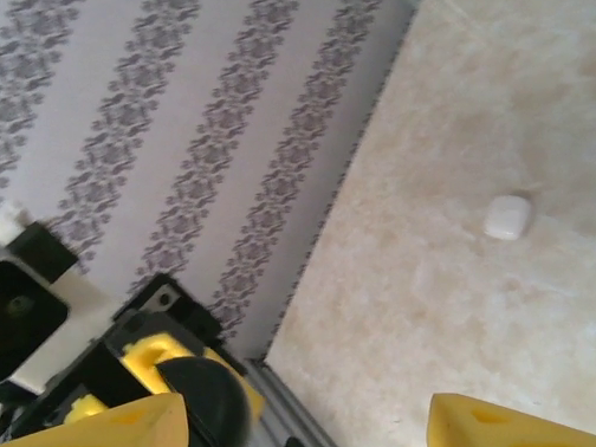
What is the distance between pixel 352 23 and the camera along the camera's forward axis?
803 millimetres

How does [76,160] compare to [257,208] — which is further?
[257,208]

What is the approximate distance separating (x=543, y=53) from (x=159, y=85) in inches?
19.93

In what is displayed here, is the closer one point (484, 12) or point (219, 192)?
point (484, 12)

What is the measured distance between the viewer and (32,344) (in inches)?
7.29

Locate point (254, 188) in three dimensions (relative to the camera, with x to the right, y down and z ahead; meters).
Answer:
(-0.072, -0.058, 0.784)

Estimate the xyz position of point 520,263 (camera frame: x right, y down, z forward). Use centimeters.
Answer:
(21.9, 3.9, 45.1)

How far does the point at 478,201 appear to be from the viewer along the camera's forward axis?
0.524 meters

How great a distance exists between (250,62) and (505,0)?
1.218 ft

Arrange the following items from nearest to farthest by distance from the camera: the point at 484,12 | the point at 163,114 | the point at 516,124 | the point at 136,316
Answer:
the point at 136,316, the point at 516,124, the point at 484,12, the point at 163,114

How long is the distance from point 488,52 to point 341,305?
0.388 metres

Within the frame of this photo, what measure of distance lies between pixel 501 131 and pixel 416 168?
0.421ft

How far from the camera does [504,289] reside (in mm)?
456

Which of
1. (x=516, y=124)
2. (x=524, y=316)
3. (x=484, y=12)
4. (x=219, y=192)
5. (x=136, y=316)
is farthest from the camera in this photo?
(x=219, y=192)

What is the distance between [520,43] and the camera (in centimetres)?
55.5

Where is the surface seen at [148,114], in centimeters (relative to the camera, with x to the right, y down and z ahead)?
(-21.9, -16.0, 68.8)

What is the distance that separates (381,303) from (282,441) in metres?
0.259

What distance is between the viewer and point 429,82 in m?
0.677

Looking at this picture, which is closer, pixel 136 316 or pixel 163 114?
pixel 136 316

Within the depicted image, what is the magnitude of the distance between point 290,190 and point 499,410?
740mm

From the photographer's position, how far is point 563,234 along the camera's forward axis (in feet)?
1.395

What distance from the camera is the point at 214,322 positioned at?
0.233m

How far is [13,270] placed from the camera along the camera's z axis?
0.172m
